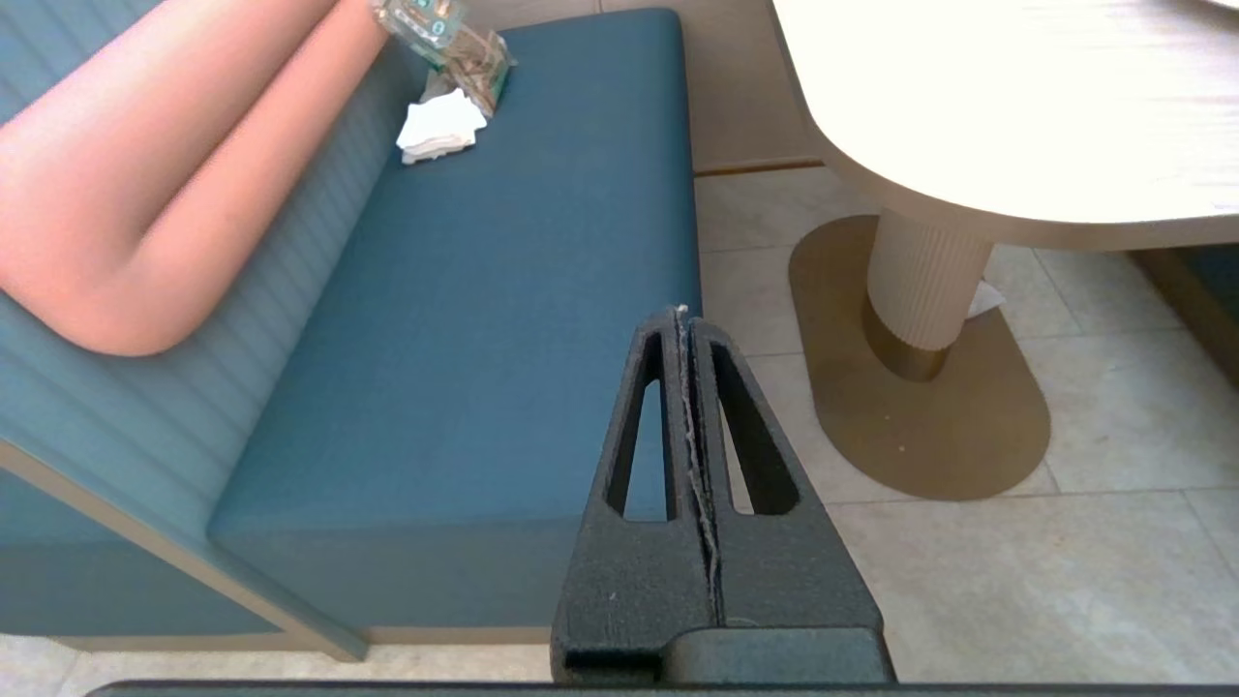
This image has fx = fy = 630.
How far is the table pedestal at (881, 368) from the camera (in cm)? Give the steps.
Actual size ≈ 41.8 cm
Edge pixels: (813, 392), (1007, 326)
Apparent size = √((1007 − 813)² + (392 − 326)²) = 205 px
Depth = focal length × actual size / apparent size = 630 × 41.8 / 205 = 128.5 cm
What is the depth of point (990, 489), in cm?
104.7
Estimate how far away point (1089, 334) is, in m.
1.233
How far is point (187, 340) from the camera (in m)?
0.631
